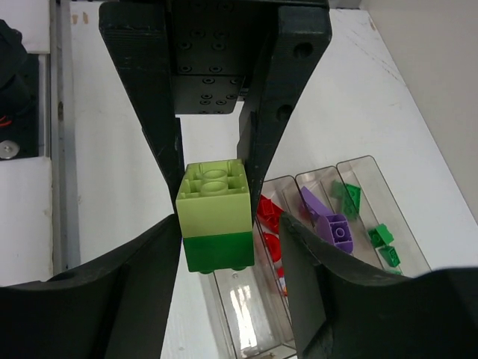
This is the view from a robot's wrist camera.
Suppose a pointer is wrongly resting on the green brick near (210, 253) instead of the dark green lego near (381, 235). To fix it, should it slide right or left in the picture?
right

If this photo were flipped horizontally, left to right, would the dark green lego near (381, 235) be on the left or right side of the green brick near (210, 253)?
left

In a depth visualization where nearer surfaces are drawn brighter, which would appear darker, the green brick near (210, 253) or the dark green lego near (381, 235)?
the dark green lego

